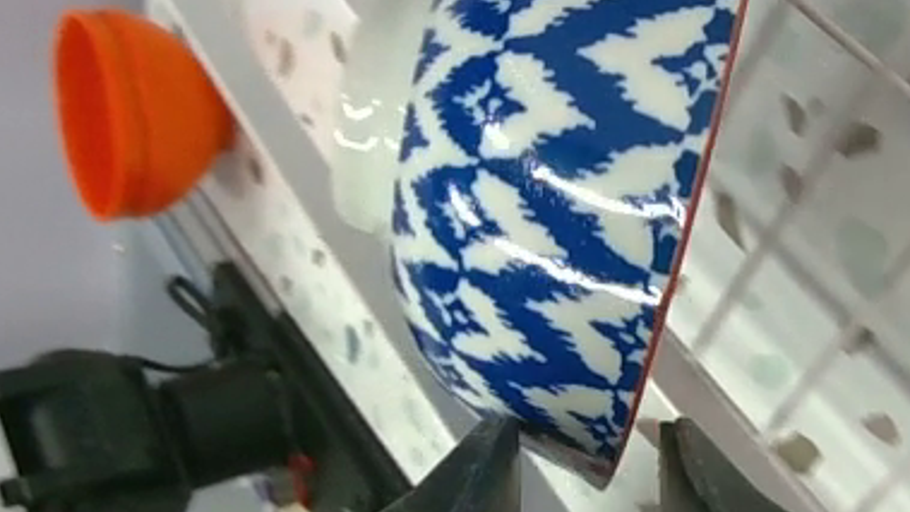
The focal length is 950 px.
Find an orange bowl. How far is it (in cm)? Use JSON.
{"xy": [140, 111], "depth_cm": 46.9}
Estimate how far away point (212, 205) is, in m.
0.577
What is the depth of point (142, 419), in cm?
45.3
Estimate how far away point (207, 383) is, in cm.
48.9
